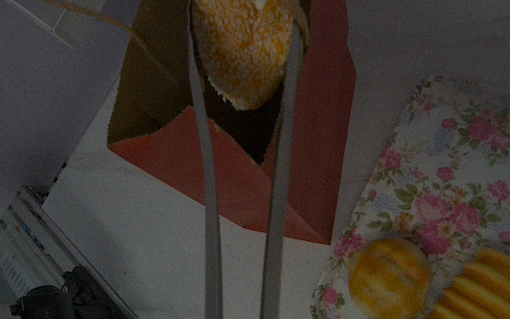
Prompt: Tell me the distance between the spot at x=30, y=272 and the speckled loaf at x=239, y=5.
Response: Looks like 59.9 cm.

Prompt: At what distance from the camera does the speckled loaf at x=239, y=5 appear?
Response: It's roughly 14.6 cm from the lens.

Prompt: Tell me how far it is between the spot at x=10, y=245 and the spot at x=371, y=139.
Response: 62.5 cm

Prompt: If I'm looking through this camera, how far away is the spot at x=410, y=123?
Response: The camera is 41.7 cm from the spot at x=410, y=123.

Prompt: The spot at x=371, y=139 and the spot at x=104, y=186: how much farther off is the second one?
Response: Roughly 12.1 cm.

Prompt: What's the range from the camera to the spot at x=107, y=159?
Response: It's roughly 56.3 cm from the lens.

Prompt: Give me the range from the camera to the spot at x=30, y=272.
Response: 54.7 cm, roughly.

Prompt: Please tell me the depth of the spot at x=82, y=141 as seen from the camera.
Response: The depth is 59.5 cm.

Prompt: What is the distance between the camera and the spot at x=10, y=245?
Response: It's about 58.1 cm away.

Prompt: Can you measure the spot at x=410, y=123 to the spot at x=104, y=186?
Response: Around 45.5 cm.

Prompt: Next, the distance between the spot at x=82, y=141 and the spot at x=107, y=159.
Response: Close to 7.2 cm.

